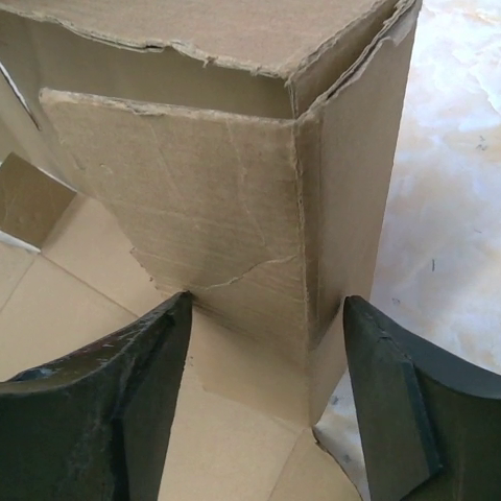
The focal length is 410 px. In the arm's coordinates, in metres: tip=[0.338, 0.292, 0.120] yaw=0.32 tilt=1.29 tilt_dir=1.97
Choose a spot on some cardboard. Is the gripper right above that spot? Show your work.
Cardboard: at (230, 127)
Spot straight below the gripper: (263, 309)
Error right in the picture ~ 0.016 m (measured in the arm's xy plane; from this camera angle, the point appears left of the landing spot)
Error up in the picture ~ 0.014 m
Picture right, in the arm's axes = (cos(yaw), sin(yaw)) = (cos(0.32), sin(0.32)) = (0.949, 0.315)
Picture up, in the arm's axes = (-sin(yaw), cos(yaw)) = (-0.315, 0.949)
Move = error right * picture right + error up * picture up = 0.016 * (0.949, 0.315) + 0.014 * (-0.315, 0.949) = (0.011, 0.018) m
New position = tip + move = (0.338, 0.292) + (0.011, 0.018) = (0.349, 0.310) m
Distance to move = sqrt(0.011**2 + 0.018**2) = 0.021 m
Lined up (within 0.02 m)? 0.021 >= 0.02, so no
